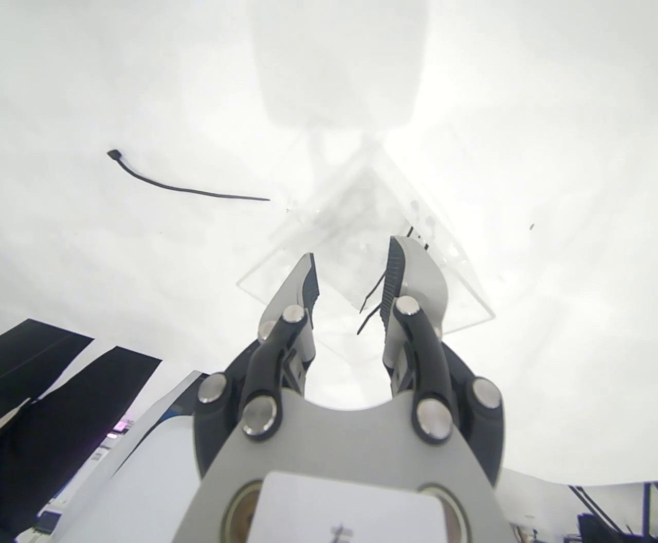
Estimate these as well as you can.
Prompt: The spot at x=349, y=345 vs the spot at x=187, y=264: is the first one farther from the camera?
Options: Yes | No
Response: Yes

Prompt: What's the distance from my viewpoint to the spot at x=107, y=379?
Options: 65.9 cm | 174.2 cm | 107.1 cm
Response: 65.9 cm

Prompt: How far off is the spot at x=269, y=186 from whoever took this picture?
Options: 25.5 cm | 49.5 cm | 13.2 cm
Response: 13.2 cm

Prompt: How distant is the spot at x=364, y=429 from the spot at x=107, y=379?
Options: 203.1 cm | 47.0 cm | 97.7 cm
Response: 97.7 cm

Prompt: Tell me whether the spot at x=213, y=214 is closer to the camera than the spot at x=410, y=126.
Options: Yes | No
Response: No

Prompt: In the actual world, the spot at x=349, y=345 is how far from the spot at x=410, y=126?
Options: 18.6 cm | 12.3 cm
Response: 18.6 cm

